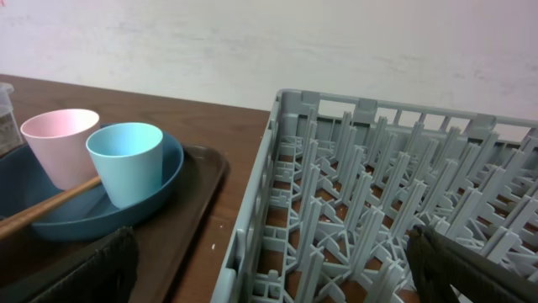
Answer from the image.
For someone standing in front of the camera and facing it, is the brown tray at 165,234 to their left or right?
Answer: right
If the wrist camera were remounted upside down, on which side of the chopstick at 23,218 would the gripper show up in its photos, left or right?
Answer: left
Which of the gripper's sides, left or right, faces the chopstick at 23,218 from the wrist camera's view?
Answer: left
